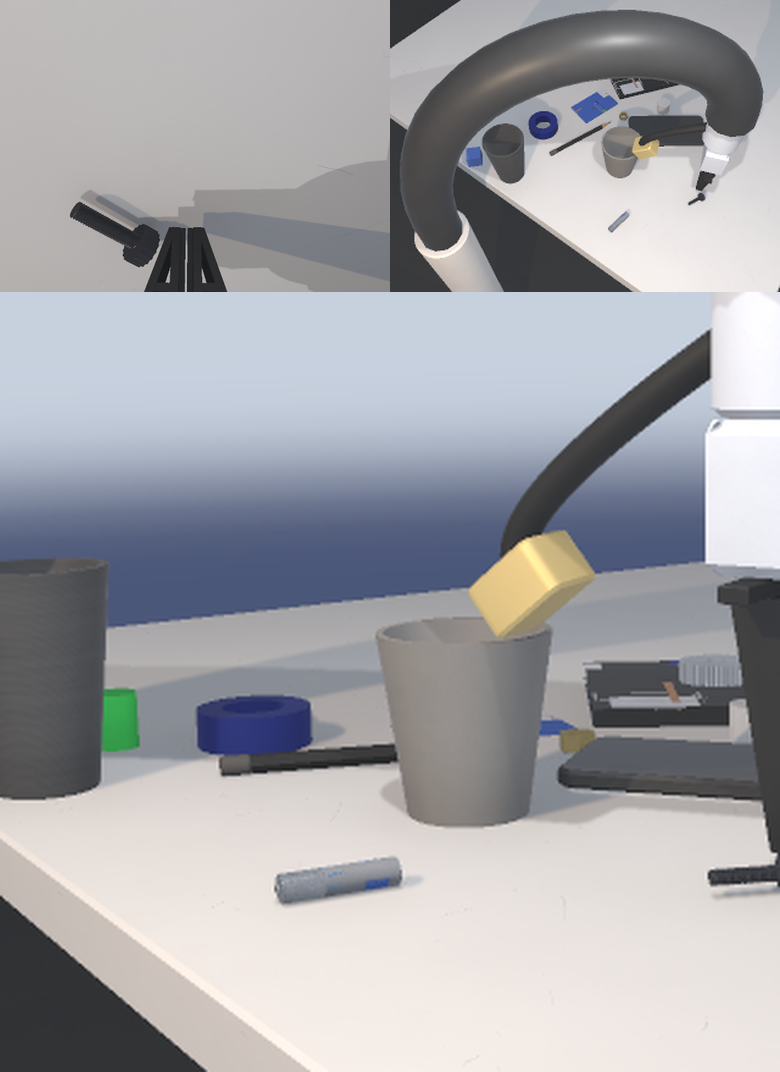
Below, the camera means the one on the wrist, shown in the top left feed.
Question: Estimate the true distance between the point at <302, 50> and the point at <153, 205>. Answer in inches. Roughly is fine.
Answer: 3 in

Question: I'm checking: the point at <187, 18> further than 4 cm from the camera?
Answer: Yep.

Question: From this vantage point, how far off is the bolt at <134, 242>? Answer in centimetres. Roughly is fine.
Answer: Close to 12 cm.

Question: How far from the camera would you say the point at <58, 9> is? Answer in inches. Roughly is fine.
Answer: I'd estimate 3 in.

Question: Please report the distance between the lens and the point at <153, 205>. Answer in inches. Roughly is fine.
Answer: That's 5 in.

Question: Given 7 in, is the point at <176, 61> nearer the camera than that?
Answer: Yep.

